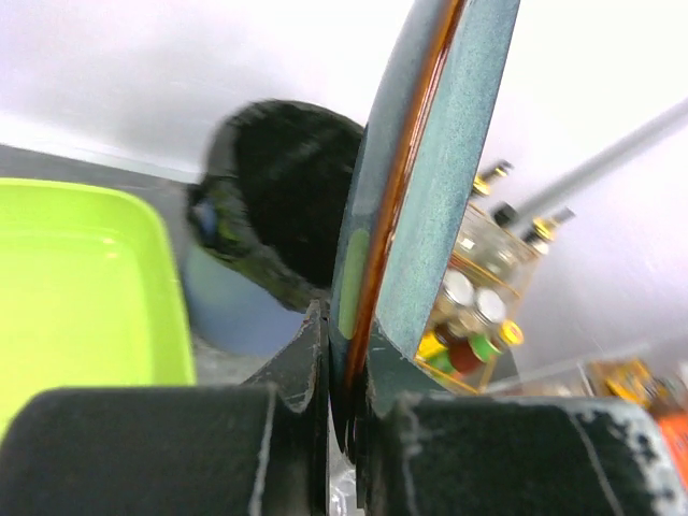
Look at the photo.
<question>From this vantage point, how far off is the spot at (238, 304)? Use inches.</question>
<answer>Looks like 17.6 inches.</answer>
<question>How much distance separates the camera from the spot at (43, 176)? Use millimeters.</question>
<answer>Estimated at 551 millimeters.</answer>
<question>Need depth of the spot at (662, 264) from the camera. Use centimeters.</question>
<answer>It's 76.2 centimeters away.</answer>
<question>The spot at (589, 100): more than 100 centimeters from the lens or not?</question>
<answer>no</answer>
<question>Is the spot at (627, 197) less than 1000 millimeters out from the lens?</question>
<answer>yes</answer>
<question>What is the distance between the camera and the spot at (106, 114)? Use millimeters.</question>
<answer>Estimated at 566 millimeters.</answer>
